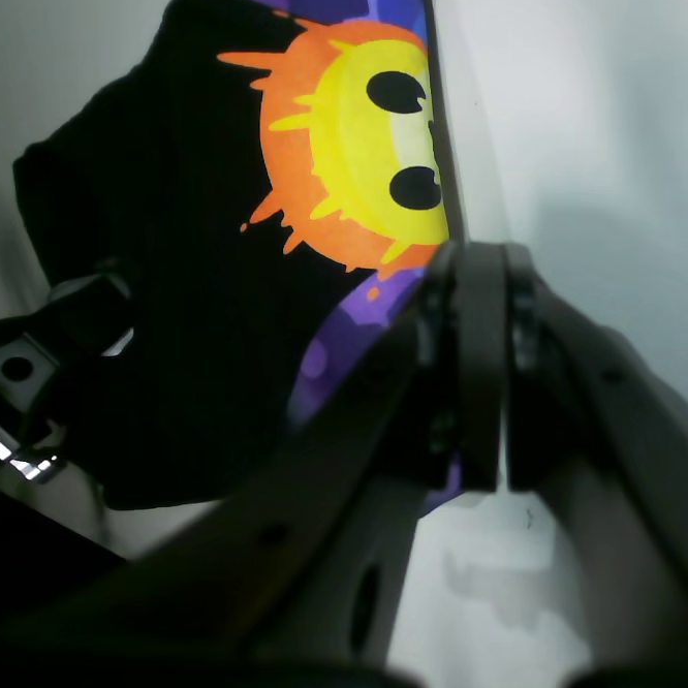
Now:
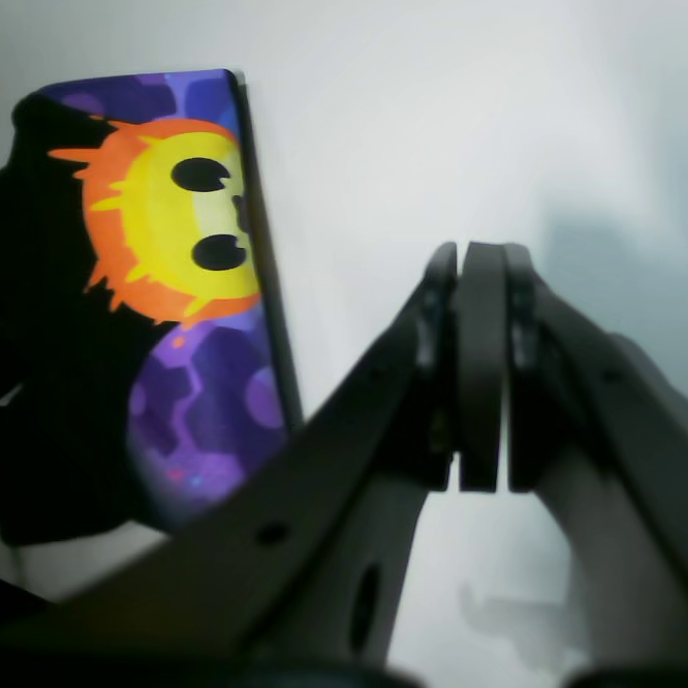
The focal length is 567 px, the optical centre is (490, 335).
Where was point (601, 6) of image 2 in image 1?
out of view
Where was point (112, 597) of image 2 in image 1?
on the gripper
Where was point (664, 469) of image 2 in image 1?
on the gripper
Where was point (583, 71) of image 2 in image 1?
out of view
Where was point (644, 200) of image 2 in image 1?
out of view
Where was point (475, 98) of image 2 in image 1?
out of view
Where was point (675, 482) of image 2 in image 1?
on the gripper
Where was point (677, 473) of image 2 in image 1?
on the gripper
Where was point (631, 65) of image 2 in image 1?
out of view
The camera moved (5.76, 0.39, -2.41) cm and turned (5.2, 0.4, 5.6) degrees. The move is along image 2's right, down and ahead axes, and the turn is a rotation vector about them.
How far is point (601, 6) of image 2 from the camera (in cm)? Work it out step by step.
Match in image 1: out of view, so can't triangulate
Depth by eye ≈ 16.6 cm
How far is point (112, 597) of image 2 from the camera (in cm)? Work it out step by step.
Match in image 1: it moves with the camera, so can't triangulate
Depth by eye ≈ 5.0 cm
